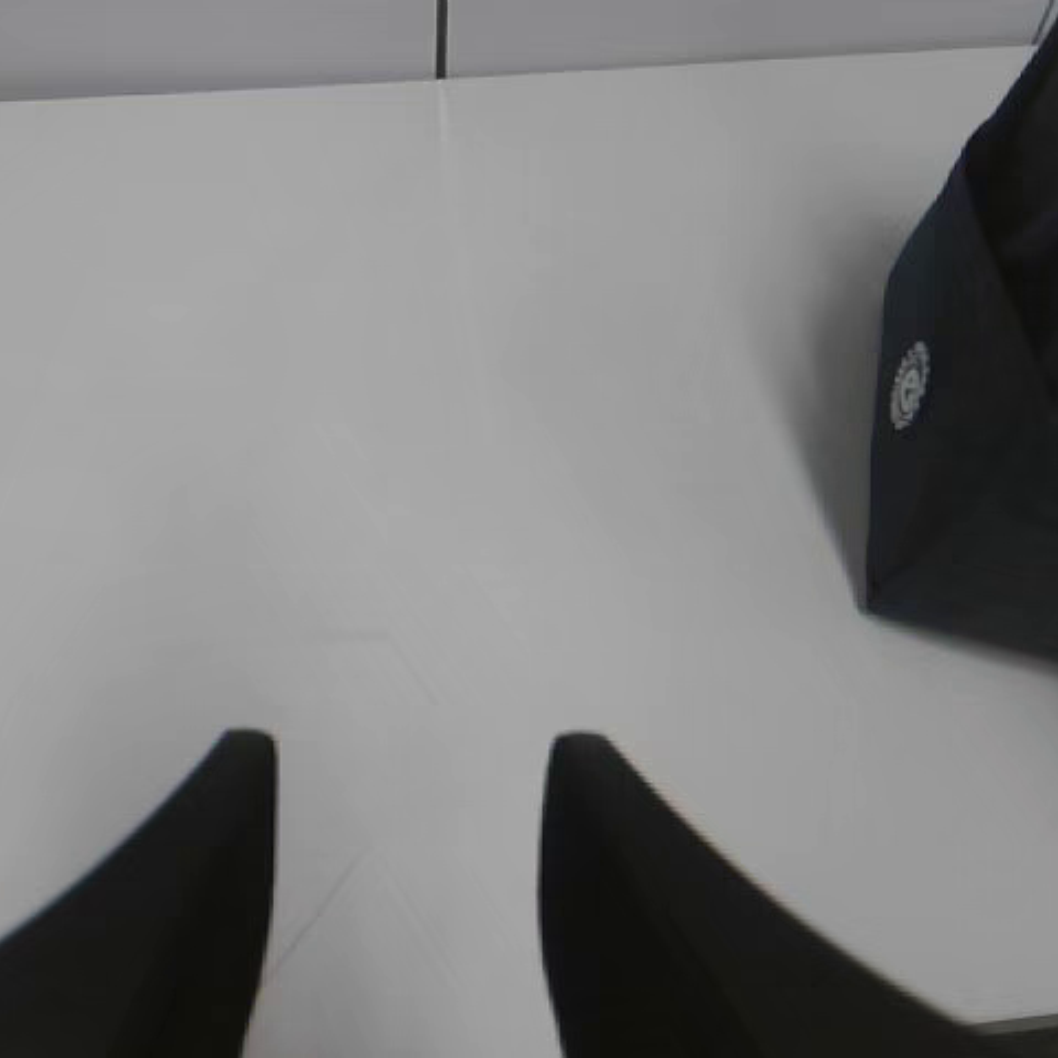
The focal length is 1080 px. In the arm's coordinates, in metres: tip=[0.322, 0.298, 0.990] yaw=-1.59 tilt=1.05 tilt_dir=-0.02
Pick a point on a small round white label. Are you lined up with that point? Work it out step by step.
Small round white label: pixel (911, 386)
Spot straight below the gripper: below the picture
Gap right in the picture ≈ 0.197 m
Gap up in the picture ≈ 0.250 m
Picture right, in the arm's axes = (cos(yaw), sin(yaw)) = (cos(-1.59), sin(-1.59)) = (-0.019, -1.000)
Picture up, in the arm's axes = (-sin(yaw), cos(yaw)) = (1.000, -0.019)
Move = gap right * picture right + gap up * picture up = 0.197 * (-0.019, -1.000) + 0.250 * (1.000, -0.019) = (0.246, -0.202) m
New position = tip + move = (0.322, 0.298) + (0.246, -0.202) = (0.568, 0.096) m
Length of the move = sqrt(0.246^2 + (-0.202)^2) = 0.318 m
Lined up (within 0.02 m)? 0.318 >= 0.02, so no
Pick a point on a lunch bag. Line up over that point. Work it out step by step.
Lunch bag: pixel (984, 441)
Spot straight below the gripper: below the picture
Gap right in the picture ≈ 0.191 m
Gap up in the picture ≈ 0.193 m
Picture right, in the arm's axes = (cos(yaw), sin(yaw)) = (cos(-1.59), sin(-1.59)) = (-0.019, -1.000)
Picture up, in the arm's axes = (-sin(yaw), cos(yaw)) = (1.000, -0.019)
Move = gap right * picture right + gap up * picture up = 0.191 * (-0.019, -1.000) + 0.193 * (1.000, -0.019) = (0.189, -0.195) m
New position = tip + move = (0.322, 0.298) + (0.189, -0.195) = (0.511, 0.103) m
Length of the move = sqrt(0.189^2 + (-0.195)^2) = 0.272 m
Lined up before the move (within 0.02 m)? 0.272 >= 0.02, so no
